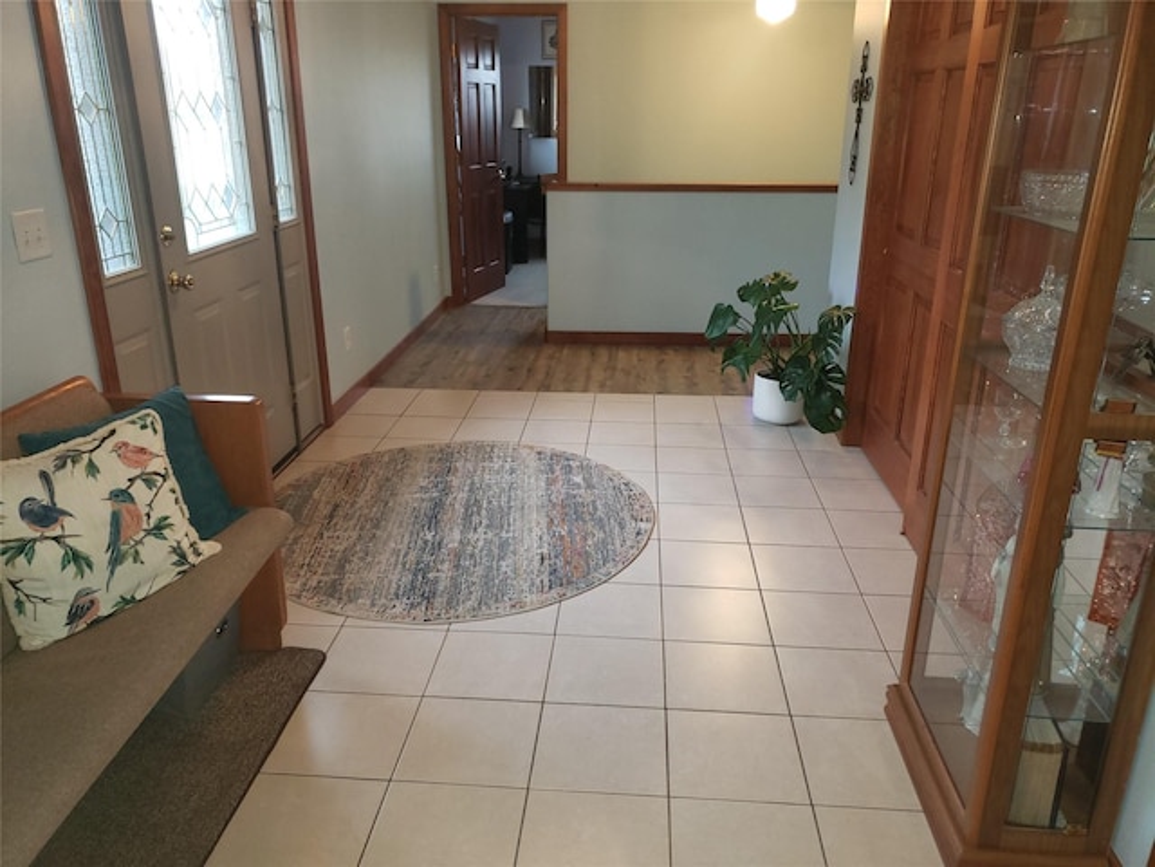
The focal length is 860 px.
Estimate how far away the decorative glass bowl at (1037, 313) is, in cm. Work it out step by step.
Edge pixels: (1048, 265), (1028, 371)
Physical size ≈ 20.4 cm
Apparent size = √((1048 − 1028)² + (371 − 265)²) = 108 px
Distance from the camera = focal length × physical size / apparent size = 860 × 20.4 / 108 = 162.4 cm
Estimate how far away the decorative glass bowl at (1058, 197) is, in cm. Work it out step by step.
Edge pixels: (1019, 193), (1086, 193)
Physical size ≈ 12.0 cm
Apparent size = 1086 − 1019 = 67 px
Distance from the camera = focal length × physical size / apparent size = 860 × 12.0 / 67 = 154.0 cm
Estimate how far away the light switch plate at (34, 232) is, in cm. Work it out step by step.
Edge pixels: (26, 210), (35, 260)
Physical size ≈ 12.3 cm
Apparent size = √((35 − 26)² + (260 − 210)²) = 51 px
Distance from the camera = focal length × physical size / apparent size = 860 × 12.3 / 51 = 207.4 cm
